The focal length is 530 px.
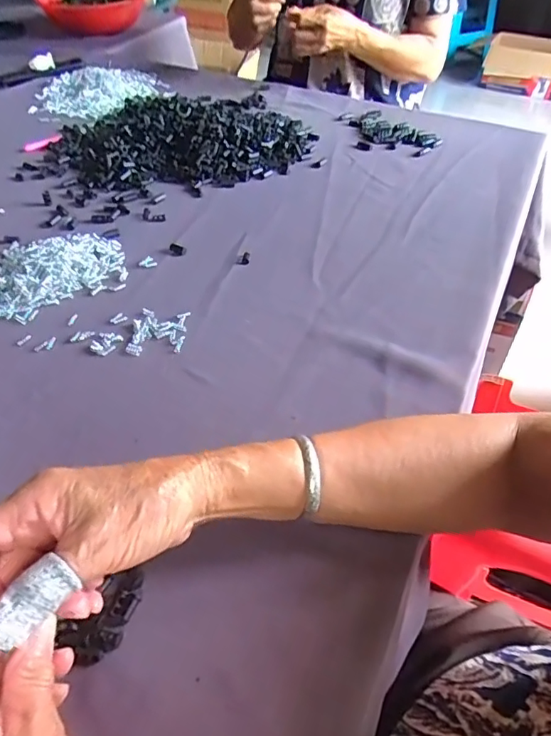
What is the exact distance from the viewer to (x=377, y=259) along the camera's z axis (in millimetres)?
603

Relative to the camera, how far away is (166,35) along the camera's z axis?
134.7 cm

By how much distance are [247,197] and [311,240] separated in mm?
121

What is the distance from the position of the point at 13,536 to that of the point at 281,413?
0.226 m

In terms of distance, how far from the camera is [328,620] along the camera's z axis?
330 mm

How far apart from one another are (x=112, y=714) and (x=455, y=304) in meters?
0.457

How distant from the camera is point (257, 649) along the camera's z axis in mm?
318

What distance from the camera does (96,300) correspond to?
1.777ft

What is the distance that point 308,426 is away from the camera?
1.420 ft

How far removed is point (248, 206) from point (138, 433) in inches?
14.15

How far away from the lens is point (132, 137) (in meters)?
0.756

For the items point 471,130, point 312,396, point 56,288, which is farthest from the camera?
point 471,130

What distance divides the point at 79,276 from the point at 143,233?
10.4 cm

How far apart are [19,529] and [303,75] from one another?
1.004 metres

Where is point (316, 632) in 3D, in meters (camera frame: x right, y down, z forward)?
(0.026, 0.163, 0.327)

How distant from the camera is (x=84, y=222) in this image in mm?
641

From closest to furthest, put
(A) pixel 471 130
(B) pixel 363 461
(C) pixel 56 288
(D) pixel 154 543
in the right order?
1. (D) pixel 154 543
2. (B) pixel 363 461
3. (C) pixel 56 288
4. (A) pixel 471 130

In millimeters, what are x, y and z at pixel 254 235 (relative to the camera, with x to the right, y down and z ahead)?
(-25, -157, 627)

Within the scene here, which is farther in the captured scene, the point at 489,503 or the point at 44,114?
the point at 44,114

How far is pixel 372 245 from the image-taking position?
0.629 m

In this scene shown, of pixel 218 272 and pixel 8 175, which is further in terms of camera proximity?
pixel 8 175

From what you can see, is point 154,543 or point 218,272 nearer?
point 154,543

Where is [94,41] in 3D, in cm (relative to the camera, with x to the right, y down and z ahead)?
(-40.1, -72.5, 117.9)
